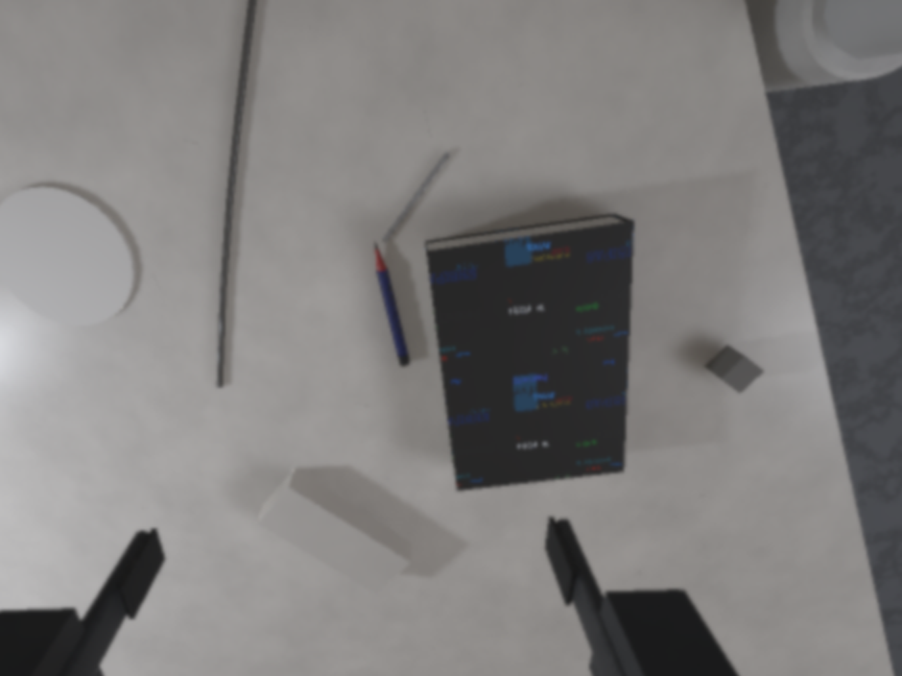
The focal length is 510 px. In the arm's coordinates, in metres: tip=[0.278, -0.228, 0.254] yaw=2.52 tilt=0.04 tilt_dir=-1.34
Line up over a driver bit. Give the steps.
Driver bit: at (416, 197)
Where the gripper would land: (391, 258)
Gap right in the picture ≈ 0.019 m
Gap up in the picture ≈ 0.043 m
Picture right, in the arm's axes = (cos(yaw), sin(yaw)) = (cos(2.52), sin(2.52)) = (-0.813, 0.582)
Picture up, in the arm's axes = (-sin(yaw), cos(yaw)) = (-0.582, -0.813)
Move = gap right * picture right + gap up * picture up = 0.019 * (-0.813, 0.582) + 0.043 * (-0.582, -0.813) = (-0.040, -0.024) m
Goal = tip + move = (0.278, -0.228) + (-0.040, -0.024) = (0.238, -0.252) m
Distance to move = sqrt((-0.040)^2 + (-0.024)^2) = 0.047 m
Lined up already (within 0.02 m)? 0.047 >= 0.02, so no
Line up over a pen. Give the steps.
Pen: at (391, 309)
Where the gripper would land: (391, 258)
Gap right in the picture ≈ 0.000 m
Gap up in the picture ≈ -0.036 m
Picture right, in the arm's axes = (cos(yaw), sin(yaw)) = (cos(2.52), sin(2.52)) = (-0.813, 0.582)
Picture up, in the arm's axes = (-sin(yaw), cos(yaw)) = (-0.582, -0.813)
Move = gap right * picture right + gap up * picture up = 0.000 * (-0.813, 0.582) + (-0.036) * (-0.582, -0.813) = (0.021, 0.029) m
Goal = tip + move = (0.278, -0.228) + (0.021, 0.029) = (0.299, -0.199) m
Distance to move = sqrt(0.021^2 + 0.029^2) = 0.036 m
Lined up already (within 0.02 m)? 0.036 >= 0.02, so no
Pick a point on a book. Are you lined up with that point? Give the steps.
Book: at (535, 349)
Where the gripper would land: (391, 258)
Gap right in the picture ≈ 0.103 m
Gap up in the picture ≈ -0.059 m
Picture right, in the arm's axes = (cos(yaw), sin(yaw)) = (cos(2.52), sin(2.52)) = (-0.813, 0.582)
Picture up, in the arm's axes = (-sin(yaw), cos(yaw)) = (-0.582, -0.813)
Move = gap right * picture right + gap up * picture up = 0.103 * (-0.813, 0.582) + (-0.059) * (-0.582, -0.813) = (-0.049, 0.108) m
Goal = tip + move = (0.278, -0.228) + (-0.049, 0.108) = (0.229, -0.120) m
Distance to move = sqrt((-0.049)^2 + 0.108^2) = 0.119 m
Lined up (within 0.02 m)? 0.119 >= 0.02, so no
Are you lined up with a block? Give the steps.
Block: at (733, 368)
Where the gripper would land: (391, 258)
Gap right in the picture ≈ 0.256 m
Gap up in the picture ≈ -0.081 m
Picture right, in the arm's axes = (cos(yaw), sin(yaw)) = (cos(2.52), sin(2.52)) = (-0.813, 0.582)
Picture up, in the arm's axes = (-sin(yaw), cos(yaw)) = (-0.582, -0.813)
Move = gap right * picture right + gap up * picture up = 0.256 * (-0.813, 0.582) + (-0.081) * (-0.582, -0.813) = (-0.161, 0.215) m
Goal = tip + move = (0.278, -0.228) + (-0.161, 0.215) = (0.117, -0.013) m
Distance to move = sqrt((-0.161)^2 + 0.215^2) = 0.269 m
Lined up (within 0.02 m)? 0.269 >= 0.02, so no
